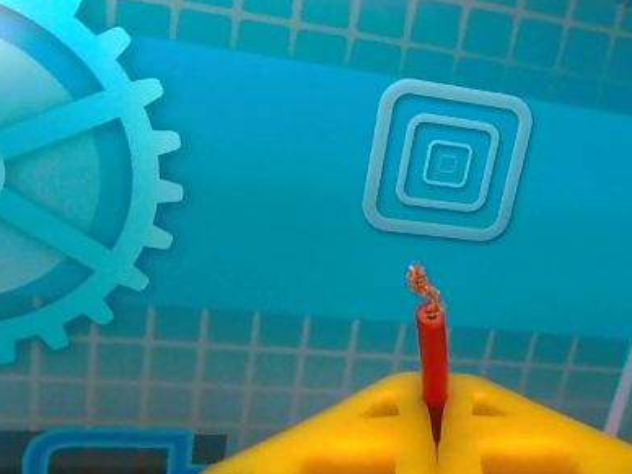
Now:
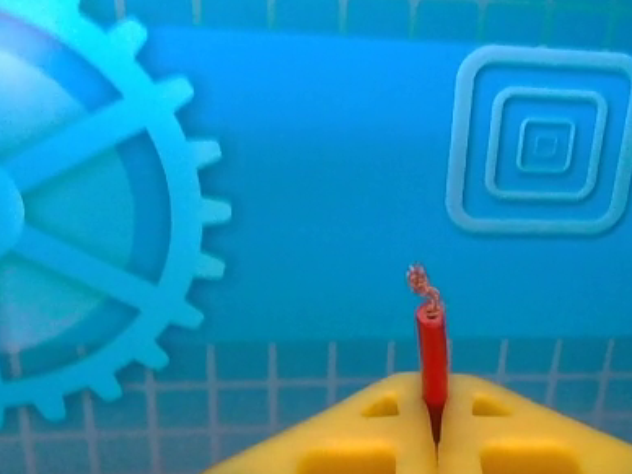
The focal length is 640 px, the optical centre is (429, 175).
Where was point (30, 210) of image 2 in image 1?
[9, 176]
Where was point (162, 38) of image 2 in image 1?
[142, 45]
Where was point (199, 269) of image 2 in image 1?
[150, 240]
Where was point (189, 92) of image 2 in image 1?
[160, 91]
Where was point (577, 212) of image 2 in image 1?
[470, 221]
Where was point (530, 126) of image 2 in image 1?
[436, 147]
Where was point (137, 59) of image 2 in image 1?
[119, 60]
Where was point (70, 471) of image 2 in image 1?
[11, 411]
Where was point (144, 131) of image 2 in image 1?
[117, 119]
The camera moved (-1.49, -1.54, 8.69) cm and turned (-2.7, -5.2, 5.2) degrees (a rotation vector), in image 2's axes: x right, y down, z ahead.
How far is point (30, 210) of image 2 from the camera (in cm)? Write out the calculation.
Match in image 1: (9, 176)
Lens distortion: small
With the camera's turn undone = (9, 176) rotated by (2.7, 5.2, -5.2) degrees = (88, 180)
Shift in x = 88 - 30 = 58 px
Pixels from centre = 88 - 429 = -341 px
Depth = (focal length * move right - pixels from centre * move ahead) / shift = (640 * (-1.49) - (-341) * 8.69) / 58 = (-953.6 - (-2963.29)) / 58 = 2009.69 / 58 = 34.6 cm
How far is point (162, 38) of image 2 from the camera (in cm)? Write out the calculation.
Match in image 1: (142, 45)
Lens distortion: small
With the camera's turn undone = (142, 45) rotated by (2.7, 5.2, -5.2) degrees = (195, 42)
Shift in x = 195 - 162 = 33 px
Pixels from centre = 195 - 429 = -234 px
Depth = (focal length * move right - pixels from centre * move ahead) / shift = (640 * (-1.49) - (-234) * 8.69) / 33 = (-953.6 - (-2033.46)) / 33 = 1079.86 / 33 = 32.7 cm
